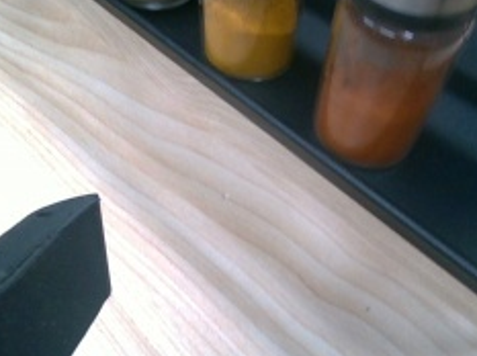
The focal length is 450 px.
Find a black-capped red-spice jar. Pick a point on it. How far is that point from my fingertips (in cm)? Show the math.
Where the fingertips would meet: at (313, 202), depth ~ 11.2 cm
Black-capped red-spice jar: at (394, 54), depth ~ 18.8 cm
Ahead = object depth - fingertip depth = 18.8 - 11.2 = 7.6 cm
Right of the fingertips ~ 4.0 cm
Down from the fingertips ~ -5.8 cm
Distance = sqrt(ahead**2 + right**2 + down**2) = sqrt(7.6**2 + 4.0**2 + (-5.8)**2) = 10.4 cm
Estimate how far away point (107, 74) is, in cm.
28.7
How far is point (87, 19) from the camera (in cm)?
31.7
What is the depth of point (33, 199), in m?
0.229
